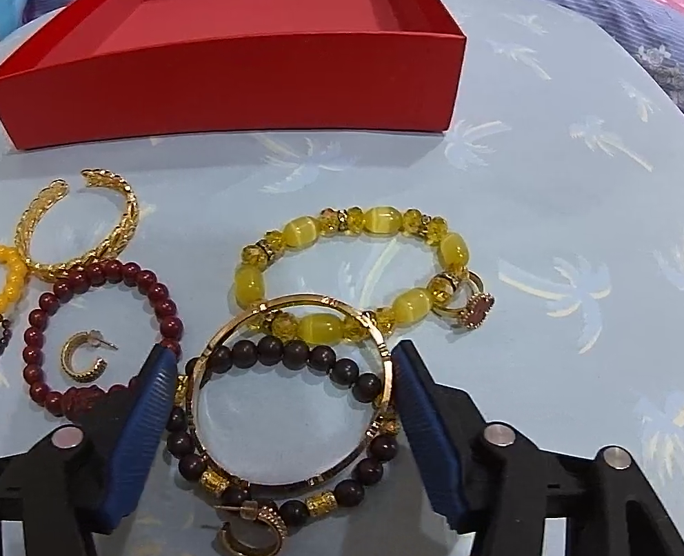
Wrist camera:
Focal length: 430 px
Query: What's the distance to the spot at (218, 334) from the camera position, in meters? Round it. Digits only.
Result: 0.13
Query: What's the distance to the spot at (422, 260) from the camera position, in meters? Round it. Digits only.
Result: 0.15
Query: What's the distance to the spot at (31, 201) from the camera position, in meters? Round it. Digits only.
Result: 0.17
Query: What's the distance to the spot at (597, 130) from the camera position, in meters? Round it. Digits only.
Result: 0.21
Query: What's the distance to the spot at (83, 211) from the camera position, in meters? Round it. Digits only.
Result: 0.16
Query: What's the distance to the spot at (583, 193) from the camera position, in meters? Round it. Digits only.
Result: 0.18
